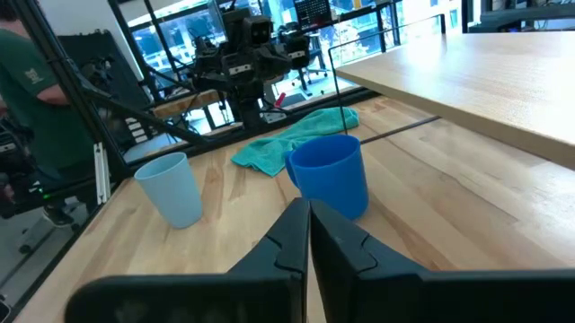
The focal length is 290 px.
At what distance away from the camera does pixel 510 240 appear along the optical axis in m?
0.277

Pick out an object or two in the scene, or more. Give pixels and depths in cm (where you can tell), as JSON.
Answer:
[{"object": "mug", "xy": [328, 175], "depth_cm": 32.0}, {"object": "green shirt", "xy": [26, 81]}]

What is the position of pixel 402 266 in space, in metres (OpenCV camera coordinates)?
(0.025, 0.022, 0.061)

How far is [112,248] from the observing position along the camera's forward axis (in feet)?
1.517

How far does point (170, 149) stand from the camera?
0.791m

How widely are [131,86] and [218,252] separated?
6.346ft

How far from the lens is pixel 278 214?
0.422m

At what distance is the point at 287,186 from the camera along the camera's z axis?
0.489 m

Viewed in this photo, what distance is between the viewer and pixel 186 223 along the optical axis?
45.8 centimetres

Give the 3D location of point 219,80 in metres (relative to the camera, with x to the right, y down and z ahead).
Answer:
(-0.181, -0.219, 0.796)

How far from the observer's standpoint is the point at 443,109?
0.761 ft

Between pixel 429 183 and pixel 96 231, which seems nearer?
pixel 429 183

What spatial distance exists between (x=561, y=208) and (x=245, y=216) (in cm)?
37.4

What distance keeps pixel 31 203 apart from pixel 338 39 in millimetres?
4005

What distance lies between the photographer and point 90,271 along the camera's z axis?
0.424m

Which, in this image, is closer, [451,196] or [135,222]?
[451,196]

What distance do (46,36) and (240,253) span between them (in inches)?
24.51

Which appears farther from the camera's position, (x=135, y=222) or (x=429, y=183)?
(x=135, y=222)
